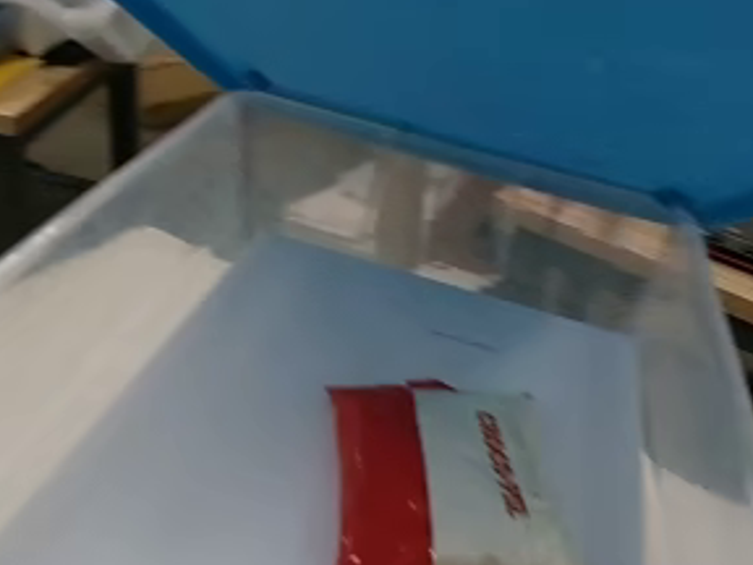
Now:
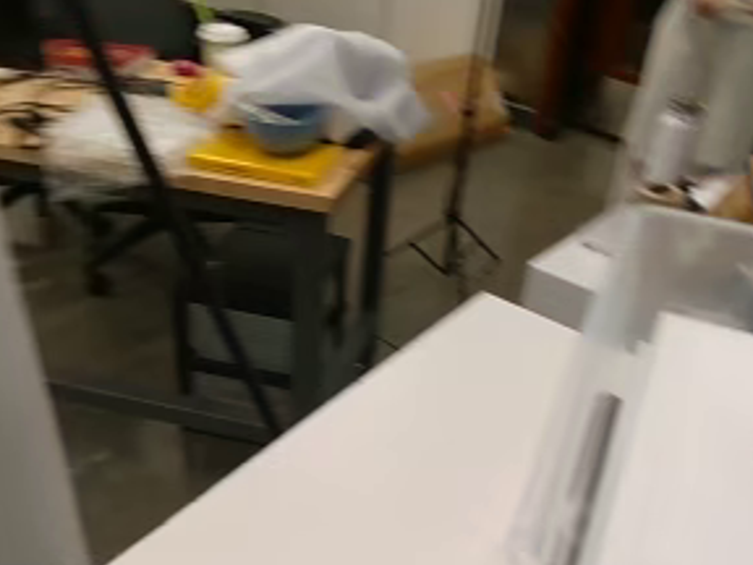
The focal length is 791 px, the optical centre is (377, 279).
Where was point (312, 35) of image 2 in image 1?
out of view
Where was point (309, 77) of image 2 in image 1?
out of view
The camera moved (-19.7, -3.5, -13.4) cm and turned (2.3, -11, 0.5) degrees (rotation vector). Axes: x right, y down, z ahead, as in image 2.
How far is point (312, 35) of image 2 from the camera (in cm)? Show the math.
In image 1: out of view, so can't triangulate
Estimated depth ≈ 130.9 cm
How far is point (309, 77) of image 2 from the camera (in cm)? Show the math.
In image 1: out of view, so can't triangulate
Estimated depth ≈ 129.3 cm
